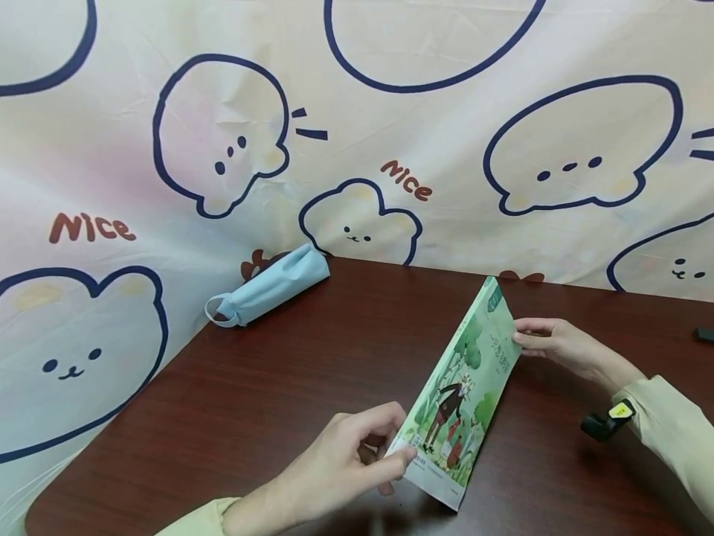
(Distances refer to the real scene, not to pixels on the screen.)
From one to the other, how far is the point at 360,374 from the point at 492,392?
201 mm

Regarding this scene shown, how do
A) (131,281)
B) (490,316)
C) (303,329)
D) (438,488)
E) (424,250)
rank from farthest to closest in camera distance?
(424,250)
(303,329)
(131,281)
(490,316)
(438,488)

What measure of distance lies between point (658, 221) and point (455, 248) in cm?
34.0

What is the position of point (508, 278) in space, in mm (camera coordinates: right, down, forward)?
(309, 24, 695)

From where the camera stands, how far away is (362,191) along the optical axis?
666 mm

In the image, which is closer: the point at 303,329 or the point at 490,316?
the point at 490,316

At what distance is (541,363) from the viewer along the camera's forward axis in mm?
511

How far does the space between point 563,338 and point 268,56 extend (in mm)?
627

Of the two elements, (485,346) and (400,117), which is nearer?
(485,346)

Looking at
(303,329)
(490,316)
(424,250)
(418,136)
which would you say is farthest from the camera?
(424,250)

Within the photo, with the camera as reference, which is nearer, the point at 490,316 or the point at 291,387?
the point at 490,316

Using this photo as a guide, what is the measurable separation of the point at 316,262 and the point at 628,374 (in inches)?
21.19

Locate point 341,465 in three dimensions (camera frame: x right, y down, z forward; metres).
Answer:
(-0.012, 0.173, 0.284)

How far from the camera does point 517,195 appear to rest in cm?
57.6

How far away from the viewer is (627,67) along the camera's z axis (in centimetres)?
41.7

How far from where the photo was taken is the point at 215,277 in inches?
25.99

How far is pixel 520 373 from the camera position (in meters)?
0.510

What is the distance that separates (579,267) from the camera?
630 millimetres

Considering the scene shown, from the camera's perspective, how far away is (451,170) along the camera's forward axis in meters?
0.575

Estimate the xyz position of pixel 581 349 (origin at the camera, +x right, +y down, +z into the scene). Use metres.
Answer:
(0.279, 0.113, 0.411)

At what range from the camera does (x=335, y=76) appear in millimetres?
525

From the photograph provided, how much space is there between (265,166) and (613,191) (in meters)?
0.605

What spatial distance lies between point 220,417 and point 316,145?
0.490 m
